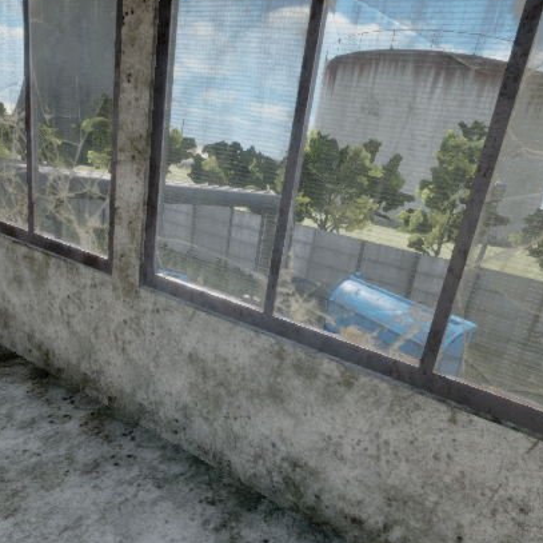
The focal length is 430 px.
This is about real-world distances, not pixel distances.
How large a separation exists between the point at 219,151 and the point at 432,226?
55.8 feet

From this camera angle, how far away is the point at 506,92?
1.34 m

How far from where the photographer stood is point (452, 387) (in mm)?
1484

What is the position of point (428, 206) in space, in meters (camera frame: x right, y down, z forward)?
(9.39, -3.74, 25.44)

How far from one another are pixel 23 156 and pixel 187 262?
22.5 meters

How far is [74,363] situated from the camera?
2.68m

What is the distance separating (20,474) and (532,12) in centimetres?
261

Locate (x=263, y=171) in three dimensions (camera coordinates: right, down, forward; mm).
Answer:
(-395, -5986, 27335)

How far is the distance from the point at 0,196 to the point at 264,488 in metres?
9.31

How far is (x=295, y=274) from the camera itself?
2484 cm

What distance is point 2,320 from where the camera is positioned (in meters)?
3.08

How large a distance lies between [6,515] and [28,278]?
1.55 meters

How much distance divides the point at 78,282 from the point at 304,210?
28.2m

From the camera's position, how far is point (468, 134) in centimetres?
2500

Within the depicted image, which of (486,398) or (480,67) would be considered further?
(480,67)

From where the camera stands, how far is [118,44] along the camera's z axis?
220cm

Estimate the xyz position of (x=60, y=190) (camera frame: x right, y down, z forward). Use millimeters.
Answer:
(-4642, -1728, 10034)

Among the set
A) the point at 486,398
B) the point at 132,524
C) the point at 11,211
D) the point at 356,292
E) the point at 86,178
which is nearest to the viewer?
the point at 486,398

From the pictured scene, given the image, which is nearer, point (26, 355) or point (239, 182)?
point (26, 355)

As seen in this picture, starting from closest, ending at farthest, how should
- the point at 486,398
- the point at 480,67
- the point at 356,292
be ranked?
the point at 486,398 → the point at 356,292 → the point at 480,67

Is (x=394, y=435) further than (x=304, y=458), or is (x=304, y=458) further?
(x=304, y=458)

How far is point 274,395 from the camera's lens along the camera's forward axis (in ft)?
6.19

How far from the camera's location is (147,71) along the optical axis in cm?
209
